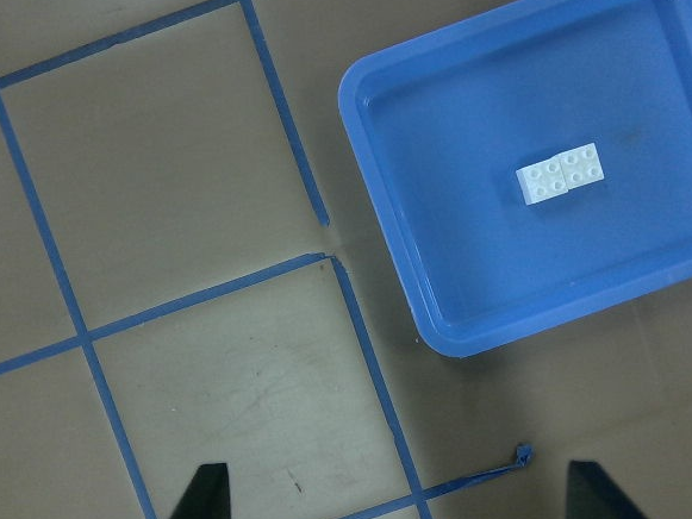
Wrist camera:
From the lens, the tray at pixel (462, 256) is about 494 mm away.
From the lens, the spot at (32, 217) is about 507 mm away.
The spot at (426, 251) is at a depth of 494 mm.
